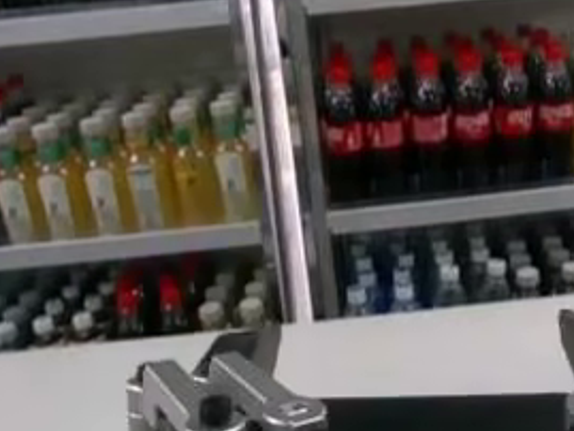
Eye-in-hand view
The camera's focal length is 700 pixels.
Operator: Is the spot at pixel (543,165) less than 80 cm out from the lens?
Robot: No.
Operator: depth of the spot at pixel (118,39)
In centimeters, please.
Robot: 148.5
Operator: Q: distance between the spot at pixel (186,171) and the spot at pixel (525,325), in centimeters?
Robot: 73.9
